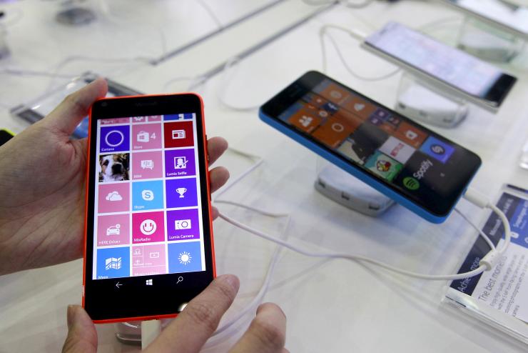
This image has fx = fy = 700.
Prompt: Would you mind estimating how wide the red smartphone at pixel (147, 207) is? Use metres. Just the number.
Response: 0.07

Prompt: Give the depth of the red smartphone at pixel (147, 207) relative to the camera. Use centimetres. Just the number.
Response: 41

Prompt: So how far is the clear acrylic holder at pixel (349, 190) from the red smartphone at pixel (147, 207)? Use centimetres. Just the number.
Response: 14

